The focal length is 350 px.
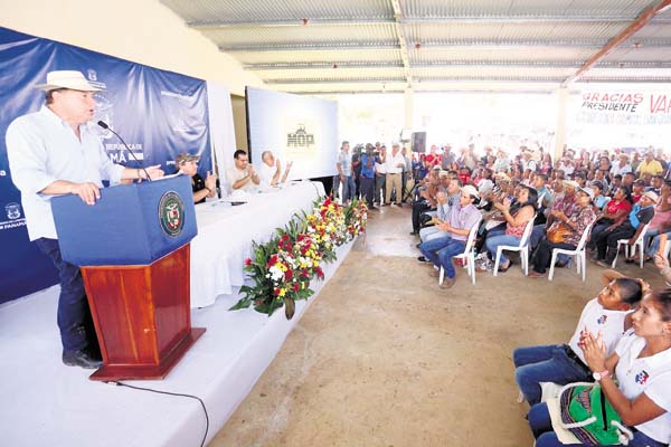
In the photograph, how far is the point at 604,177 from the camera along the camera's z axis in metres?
7.98

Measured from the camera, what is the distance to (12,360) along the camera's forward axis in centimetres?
207

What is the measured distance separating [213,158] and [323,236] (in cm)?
370

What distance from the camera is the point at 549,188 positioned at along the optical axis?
6152 mm

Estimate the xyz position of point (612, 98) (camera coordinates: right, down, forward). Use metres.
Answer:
(6.75, -3.04, 8.65)

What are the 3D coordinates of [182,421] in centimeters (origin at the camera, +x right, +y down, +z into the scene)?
(-70, 91, 163)

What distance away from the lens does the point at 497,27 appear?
7.04 metres

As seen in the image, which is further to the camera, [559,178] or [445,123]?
[445,123]

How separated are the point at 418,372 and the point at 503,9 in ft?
21.5

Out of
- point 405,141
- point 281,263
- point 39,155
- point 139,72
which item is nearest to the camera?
point 39,155

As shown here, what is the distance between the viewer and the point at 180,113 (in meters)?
5.54

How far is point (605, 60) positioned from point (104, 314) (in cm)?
1169

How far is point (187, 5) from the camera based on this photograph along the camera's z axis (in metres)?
6.21

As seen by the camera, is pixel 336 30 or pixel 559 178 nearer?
pixel 559 178

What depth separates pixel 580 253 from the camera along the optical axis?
421 cm

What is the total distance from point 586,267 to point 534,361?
3.40 metres

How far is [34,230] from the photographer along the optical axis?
1750mm

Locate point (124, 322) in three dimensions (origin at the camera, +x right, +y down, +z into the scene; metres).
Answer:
(-1.03, 0.48, 1.73)

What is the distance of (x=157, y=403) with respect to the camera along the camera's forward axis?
67.1 inches

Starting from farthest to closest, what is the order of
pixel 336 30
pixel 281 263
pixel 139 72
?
pixel 336 30
pixel 139 72
pixel 281 263

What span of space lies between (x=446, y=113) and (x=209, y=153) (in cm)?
1184

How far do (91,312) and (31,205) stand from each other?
59 cm

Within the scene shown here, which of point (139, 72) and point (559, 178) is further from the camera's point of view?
point (559, 178)
